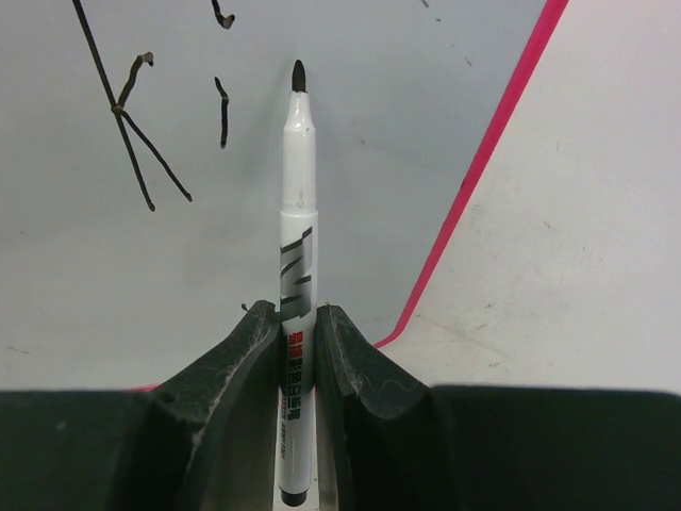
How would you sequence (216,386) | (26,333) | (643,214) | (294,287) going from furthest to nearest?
(643,214)
(26,333)
(294,287)
(216,386)

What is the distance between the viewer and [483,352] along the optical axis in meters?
0.311

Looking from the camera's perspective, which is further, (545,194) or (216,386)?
(545,194)

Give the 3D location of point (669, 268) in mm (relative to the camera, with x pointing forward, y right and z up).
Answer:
(351, 239, -10)

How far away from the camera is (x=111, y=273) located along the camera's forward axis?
0.526 ft

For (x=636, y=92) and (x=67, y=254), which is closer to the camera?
(x=67, y=254)

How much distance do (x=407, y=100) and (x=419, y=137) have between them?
16mm

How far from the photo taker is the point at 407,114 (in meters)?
0.132

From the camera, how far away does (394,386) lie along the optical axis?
0.079m

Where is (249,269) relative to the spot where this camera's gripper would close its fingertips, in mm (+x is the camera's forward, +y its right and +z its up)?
(32, -22, 12)

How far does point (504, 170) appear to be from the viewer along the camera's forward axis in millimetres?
337

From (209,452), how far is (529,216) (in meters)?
0.328

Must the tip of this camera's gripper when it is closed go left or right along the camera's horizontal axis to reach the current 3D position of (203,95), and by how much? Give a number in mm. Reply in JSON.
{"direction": "left", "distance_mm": 19}

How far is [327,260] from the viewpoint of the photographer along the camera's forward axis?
0.184 meters

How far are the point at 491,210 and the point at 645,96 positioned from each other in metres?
0.165

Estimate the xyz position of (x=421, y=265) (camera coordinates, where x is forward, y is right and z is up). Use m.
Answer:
(0.205, 0.035, -0.004)

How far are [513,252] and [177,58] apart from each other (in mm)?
278

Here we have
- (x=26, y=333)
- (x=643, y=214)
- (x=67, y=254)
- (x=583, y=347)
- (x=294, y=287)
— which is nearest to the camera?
(x=294, y=287)

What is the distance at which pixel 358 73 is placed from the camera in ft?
0.384

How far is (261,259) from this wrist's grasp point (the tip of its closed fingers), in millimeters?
35

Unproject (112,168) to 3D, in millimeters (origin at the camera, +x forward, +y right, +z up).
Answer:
(122, -62, 24)

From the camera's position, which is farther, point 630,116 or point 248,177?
point 630,116

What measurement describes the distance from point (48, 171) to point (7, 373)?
0.139 metres

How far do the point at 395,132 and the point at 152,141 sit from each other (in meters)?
0.068

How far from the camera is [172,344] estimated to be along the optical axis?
0.707ft

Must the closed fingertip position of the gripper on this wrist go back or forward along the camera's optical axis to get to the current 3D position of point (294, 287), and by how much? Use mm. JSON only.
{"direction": "back", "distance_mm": 28}

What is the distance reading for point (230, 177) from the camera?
136mm
